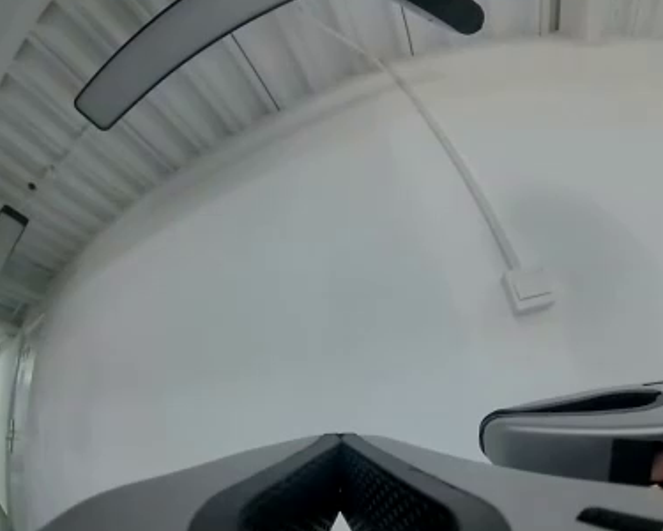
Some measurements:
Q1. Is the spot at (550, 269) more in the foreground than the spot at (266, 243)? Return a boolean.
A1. true

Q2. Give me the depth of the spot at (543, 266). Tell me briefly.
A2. That's 50 centimetres.

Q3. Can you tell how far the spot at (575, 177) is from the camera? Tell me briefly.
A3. 56 centimetres from the camera.

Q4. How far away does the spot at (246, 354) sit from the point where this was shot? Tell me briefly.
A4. About 67 centimetres from the camera.

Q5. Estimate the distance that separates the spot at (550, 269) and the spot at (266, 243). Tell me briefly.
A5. Roughly 77 centimetres.

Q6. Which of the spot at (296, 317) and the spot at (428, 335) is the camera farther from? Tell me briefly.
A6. It would be the spot at (296, 317).

